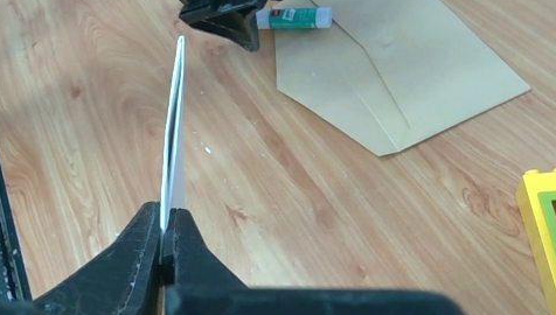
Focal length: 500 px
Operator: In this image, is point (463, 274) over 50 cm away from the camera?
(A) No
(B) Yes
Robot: (A) No
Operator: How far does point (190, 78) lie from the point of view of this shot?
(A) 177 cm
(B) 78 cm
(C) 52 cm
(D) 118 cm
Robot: (C) 52 cm
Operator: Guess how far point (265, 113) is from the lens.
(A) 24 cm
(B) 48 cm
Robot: (B) 48 cm
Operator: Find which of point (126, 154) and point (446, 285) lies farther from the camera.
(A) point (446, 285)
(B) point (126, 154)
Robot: (B) point (126, 154)
